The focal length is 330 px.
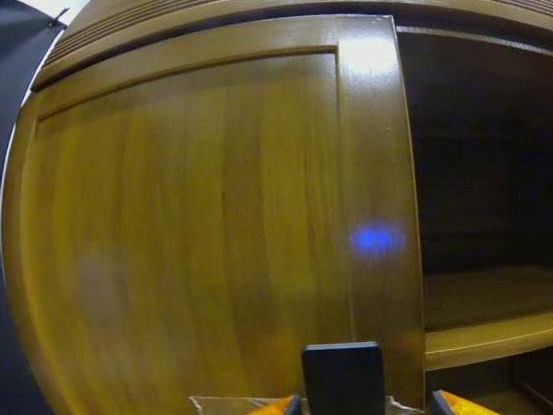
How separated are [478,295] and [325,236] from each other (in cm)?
19.4

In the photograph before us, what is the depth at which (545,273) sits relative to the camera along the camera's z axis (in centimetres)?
26.5

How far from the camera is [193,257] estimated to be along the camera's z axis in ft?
0.47

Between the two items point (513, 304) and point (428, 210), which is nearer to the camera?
point (513, 304)

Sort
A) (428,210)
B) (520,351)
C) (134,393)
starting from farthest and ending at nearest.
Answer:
(428,210) → (134,393) → (520,351)

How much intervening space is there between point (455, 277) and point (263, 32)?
0.36 meters

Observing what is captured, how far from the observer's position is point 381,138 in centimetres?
13.3

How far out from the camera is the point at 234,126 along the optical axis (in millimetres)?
148

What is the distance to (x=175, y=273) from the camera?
0.14 metres

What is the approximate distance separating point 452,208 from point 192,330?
0.44m

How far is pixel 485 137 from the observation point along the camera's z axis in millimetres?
421

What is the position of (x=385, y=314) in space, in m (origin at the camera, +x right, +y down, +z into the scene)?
(0.045, 0.051, 0.122)

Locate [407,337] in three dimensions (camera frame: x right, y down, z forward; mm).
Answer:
(54, 63, 118)

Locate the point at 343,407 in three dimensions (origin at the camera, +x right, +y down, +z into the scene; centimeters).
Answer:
(2.1, 8.8, 10.1)

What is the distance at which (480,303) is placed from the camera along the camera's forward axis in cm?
20.2

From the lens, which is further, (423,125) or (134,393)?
(423,125)

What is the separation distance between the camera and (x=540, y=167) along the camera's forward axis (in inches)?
13.19

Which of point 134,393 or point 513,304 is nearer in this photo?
point 134,393

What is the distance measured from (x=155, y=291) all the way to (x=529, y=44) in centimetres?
27.4

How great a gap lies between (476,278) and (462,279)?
0.02 metres

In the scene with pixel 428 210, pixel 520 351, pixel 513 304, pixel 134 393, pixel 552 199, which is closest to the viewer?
pixel 520 351

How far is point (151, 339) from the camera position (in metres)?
0.14

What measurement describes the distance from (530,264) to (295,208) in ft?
1.39
